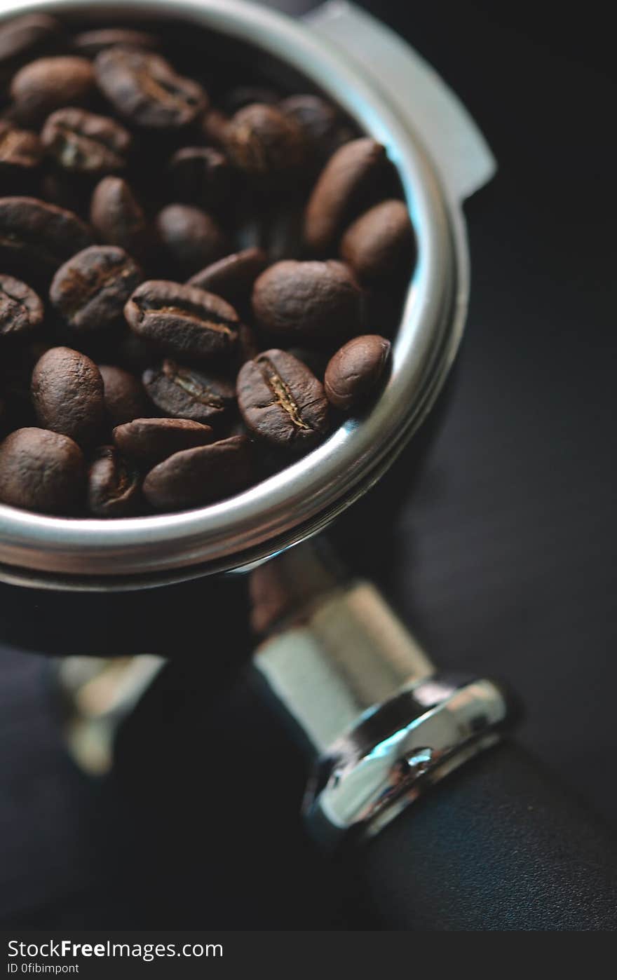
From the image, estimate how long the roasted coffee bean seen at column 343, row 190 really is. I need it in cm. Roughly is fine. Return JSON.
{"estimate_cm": 1}
